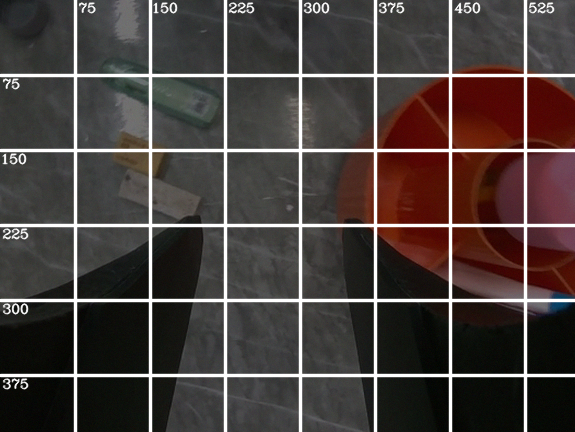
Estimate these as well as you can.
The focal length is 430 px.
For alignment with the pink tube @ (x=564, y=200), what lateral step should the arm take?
Laterally, the pink tube @ (x=564, y=200) lies away from the gripper tips by 11.2cm right.

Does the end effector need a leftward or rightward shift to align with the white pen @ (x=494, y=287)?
In this image, the white pen @ (x=494, y=287) sits on the gripper's right.

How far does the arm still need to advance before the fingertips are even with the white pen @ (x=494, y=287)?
The remaining forward travel before the fingers are even with the white pen @ (x=494, y=287) is 2.2cm.

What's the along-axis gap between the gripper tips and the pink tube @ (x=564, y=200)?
The fingertips would come level with the pink tube @ (x=564, y=200) after a forward move of 1.6cm.

